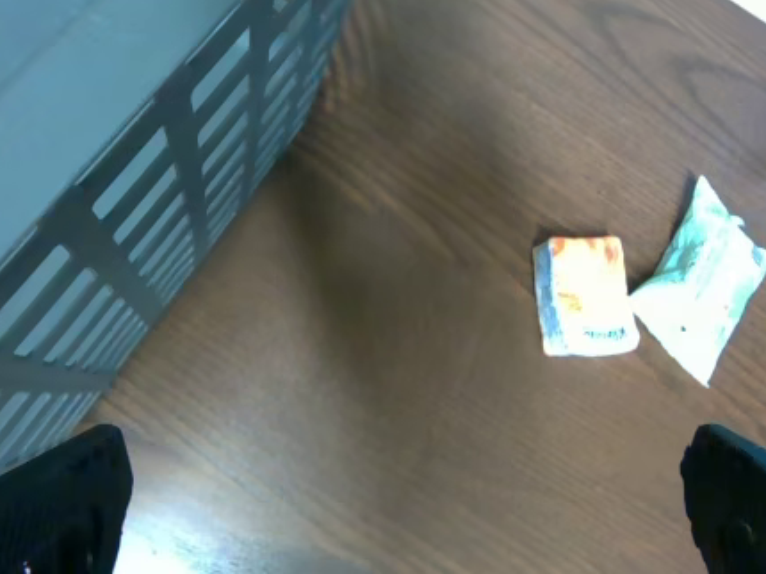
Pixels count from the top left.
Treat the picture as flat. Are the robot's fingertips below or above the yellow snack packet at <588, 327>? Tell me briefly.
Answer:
In the picture, the robot's fingertips are below the yellow snack packet at <588, 327>.
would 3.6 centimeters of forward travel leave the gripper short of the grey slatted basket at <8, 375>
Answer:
Yes.
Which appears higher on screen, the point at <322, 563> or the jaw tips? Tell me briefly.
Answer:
The jaw tips are higher in the camera image.
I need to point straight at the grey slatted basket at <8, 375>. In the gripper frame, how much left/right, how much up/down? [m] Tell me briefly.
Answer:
It's 0.107 meters left and 0.027 meters down.
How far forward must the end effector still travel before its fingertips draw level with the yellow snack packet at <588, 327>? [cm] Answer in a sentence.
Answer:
Ignoring sideways offset, the yellow snack packet at <588, 327> is ahead of the fingertips along the tool axis by 23.4 centimeters.
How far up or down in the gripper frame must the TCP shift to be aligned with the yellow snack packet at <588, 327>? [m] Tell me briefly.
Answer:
Go 0.128 meters down.
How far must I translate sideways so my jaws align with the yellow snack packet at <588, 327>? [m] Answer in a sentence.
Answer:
Measured sideways from the fingers, the position of the yellow snack packet at <588, 327> is 0.117 meters right.
